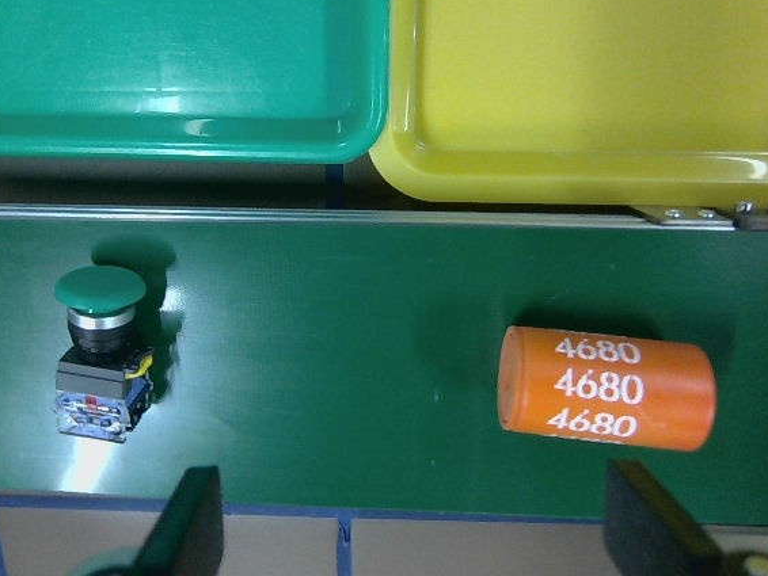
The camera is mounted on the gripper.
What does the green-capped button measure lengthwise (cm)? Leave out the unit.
4.0
